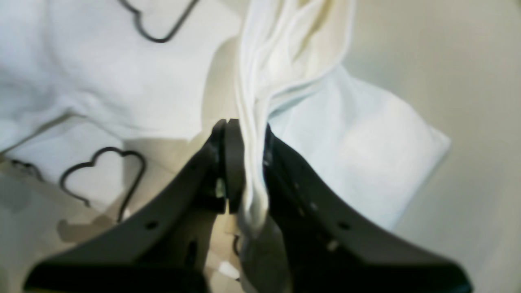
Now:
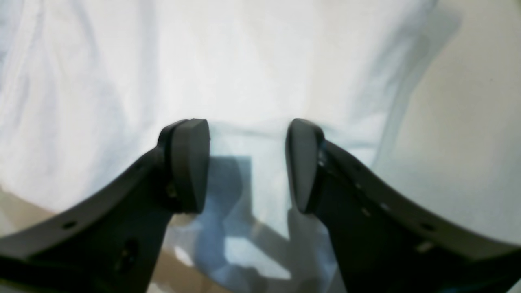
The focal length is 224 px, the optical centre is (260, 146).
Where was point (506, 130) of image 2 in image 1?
[420, 186]
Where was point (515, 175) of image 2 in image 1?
[421, 211]
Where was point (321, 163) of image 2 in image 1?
on the gripper
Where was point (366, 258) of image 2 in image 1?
on the gripper
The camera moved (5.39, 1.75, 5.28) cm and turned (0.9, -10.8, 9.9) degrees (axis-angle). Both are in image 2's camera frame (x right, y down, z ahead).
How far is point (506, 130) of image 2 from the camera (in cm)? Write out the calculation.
In image 1: (420, 186)
Lens distortion: small
Without the rotation = (420, 186) rotated by (-0.9, 10.8, -9.9) degrees = (501, 160)
Disparity in y = 160 - 130 = 30 px
Pixels from centre = 160 - 146 = 14 px
Depth = (focal length · move down - pixels from centre · move ahead) / disparity = (224 · 1.75 - 14 · 5.28) / 30 = (392 - 73.92) / 30 = 318.08 / 30 = 10.6 cm
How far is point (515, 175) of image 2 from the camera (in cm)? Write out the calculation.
In image 1: (421, 211)
Lens distortion: too large to triangulate
Estimated depth ≈ 10.9 cm
